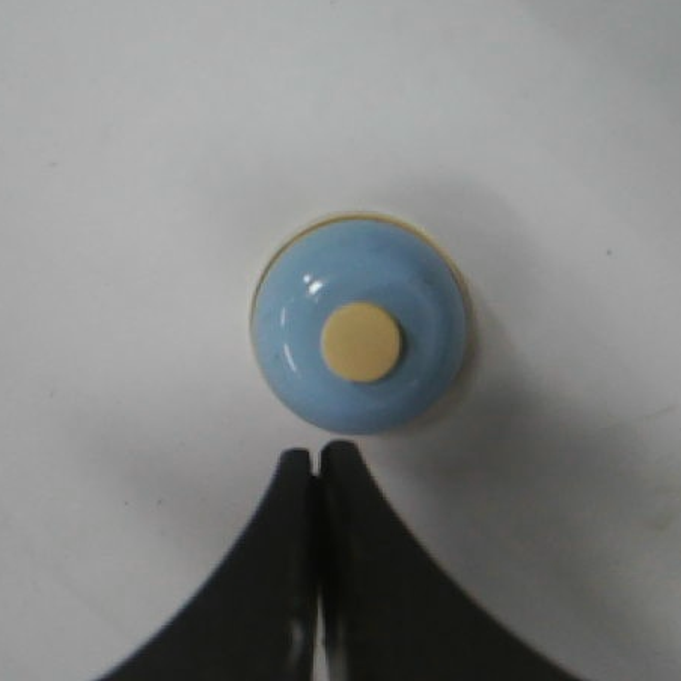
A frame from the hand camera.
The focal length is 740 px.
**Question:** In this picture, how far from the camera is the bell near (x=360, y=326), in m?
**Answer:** ~0.184 m

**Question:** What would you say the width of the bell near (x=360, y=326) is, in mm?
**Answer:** ~59 mm

